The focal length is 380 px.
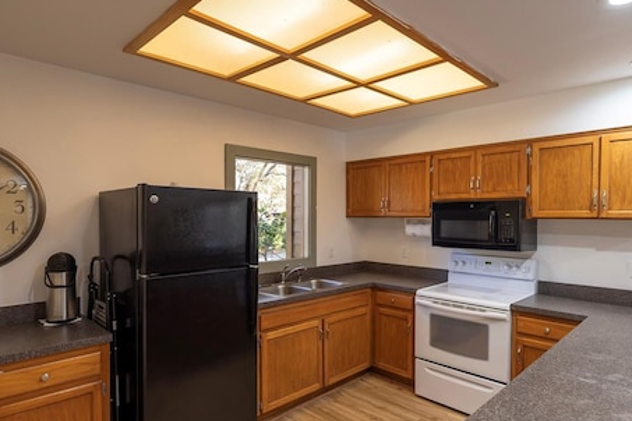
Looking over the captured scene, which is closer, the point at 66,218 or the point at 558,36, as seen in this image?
the point at 558,36

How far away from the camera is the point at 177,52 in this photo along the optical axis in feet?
7.29

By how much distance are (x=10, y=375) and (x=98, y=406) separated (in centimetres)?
45

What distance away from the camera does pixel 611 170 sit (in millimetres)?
2491

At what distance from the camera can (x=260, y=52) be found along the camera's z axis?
215 centimetres

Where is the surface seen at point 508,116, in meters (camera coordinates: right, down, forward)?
(1.56, -0.75, 3.02)

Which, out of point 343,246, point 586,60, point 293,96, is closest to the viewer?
point 586,60

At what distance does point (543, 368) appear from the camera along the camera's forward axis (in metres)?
1.51

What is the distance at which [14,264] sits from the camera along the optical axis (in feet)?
7.49

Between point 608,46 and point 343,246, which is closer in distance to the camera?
point 608,46

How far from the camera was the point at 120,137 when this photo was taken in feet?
8.83

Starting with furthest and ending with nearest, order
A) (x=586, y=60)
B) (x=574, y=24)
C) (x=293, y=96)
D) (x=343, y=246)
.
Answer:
(x=343, y=246) > (x=293, y=96) > (x=586, y=60) > (x=574, y=24)

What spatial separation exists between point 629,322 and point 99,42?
11.2 ft

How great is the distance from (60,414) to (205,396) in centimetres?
70

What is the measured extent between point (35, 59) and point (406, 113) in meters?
2.69

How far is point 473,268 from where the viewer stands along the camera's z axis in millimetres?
3320

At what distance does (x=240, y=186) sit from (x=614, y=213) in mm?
2847

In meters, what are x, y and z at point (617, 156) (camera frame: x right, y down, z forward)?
(2.03, -0.36, 2.47)

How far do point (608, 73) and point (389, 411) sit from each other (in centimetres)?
284

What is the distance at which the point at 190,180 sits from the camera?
301 centimetres

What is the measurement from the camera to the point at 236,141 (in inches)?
129

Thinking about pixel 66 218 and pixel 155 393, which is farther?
pixel 66 218

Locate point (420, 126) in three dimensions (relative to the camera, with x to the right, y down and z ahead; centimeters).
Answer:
(100, -79, 359)
